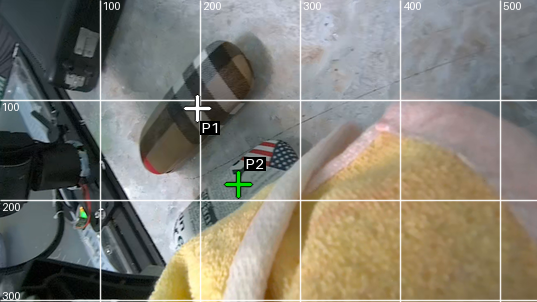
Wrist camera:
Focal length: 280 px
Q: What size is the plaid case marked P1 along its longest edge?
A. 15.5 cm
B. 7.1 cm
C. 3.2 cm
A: A
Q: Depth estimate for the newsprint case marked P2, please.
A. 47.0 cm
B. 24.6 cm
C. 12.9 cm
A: B
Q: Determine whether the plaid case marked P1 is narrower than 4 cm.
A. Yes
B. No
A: B
